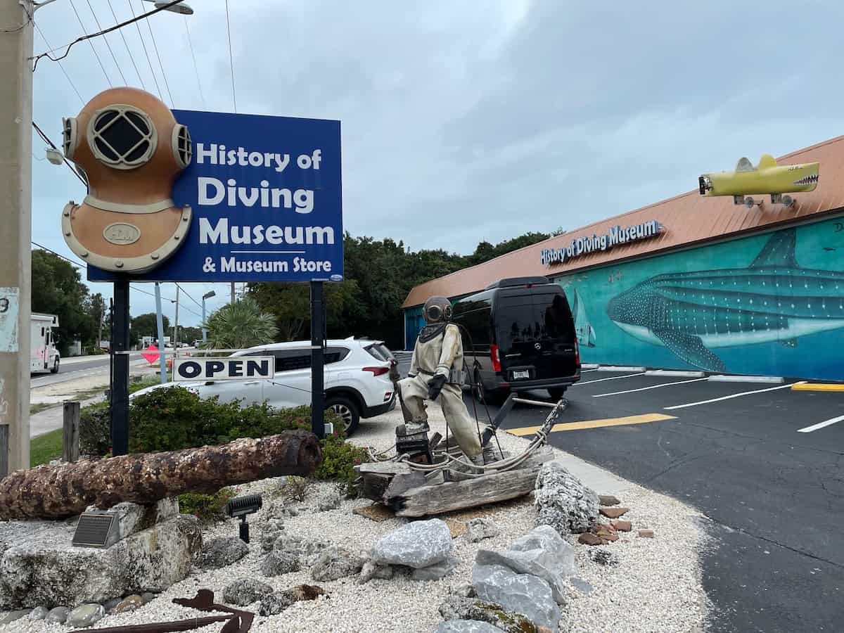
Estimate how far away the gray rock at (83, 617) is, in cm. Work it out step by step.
Endpoints: (66, 618), (104, 612)
True size: about 21.6 cm
Size in pixels = sqrt((104 - 66)^2 + (618 - 612)^2) = 38 px
Focal length: about 510 px
Distance = focal length * true size / size in pixels = 510 * 21.6 / 38 = 289.9 cm
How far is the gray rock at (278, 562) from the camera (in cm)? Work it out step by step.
Endpoints: (261, 566), (299, 558)
True size: about 26.2 cm
Size in pixels = sqrt((299 - 261)^2 + (566 - 558)^2) = 39 px
Distance = focal length * true size / size in pixels = 510 * 26.2 / 39 = 342.6 cm
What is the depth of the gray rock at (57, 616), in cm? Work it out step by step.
Endpoints: (45, 615), (68, 615)
True size: about 12.7 cm
Size in pixels = 68 - 45 = 23 px
Distance = focal length * true size / size in pixels = 510 * 12.7 / 23 = 281.6 cm
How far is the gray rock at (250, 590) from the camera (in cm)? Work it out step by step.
Endpoints: (224, 602), (269, 584)
True size: about 29.0 cm
Size in pixels = sqrt((269 - 224)^2 + (602 - 584)^2) = 48 px
Distance = focal length * true size / size in pixels = 510 * 29.0 / 48 = 308.1 cm
